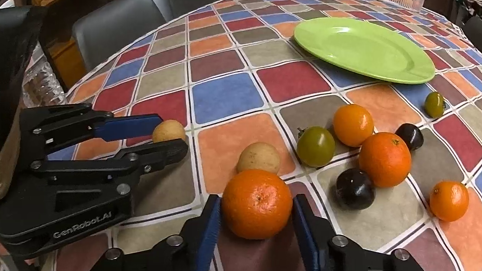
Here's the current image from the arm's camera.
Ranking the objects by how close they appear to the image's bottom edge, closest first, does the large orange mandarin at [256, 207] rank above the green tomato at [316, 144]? yes
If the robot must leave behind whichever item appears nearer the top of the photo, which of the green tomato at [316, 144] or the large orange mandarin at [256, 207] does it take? the large orange mandarin
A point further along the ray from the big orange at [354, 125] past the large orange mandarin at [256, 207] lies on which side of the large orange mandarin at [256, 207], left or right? left
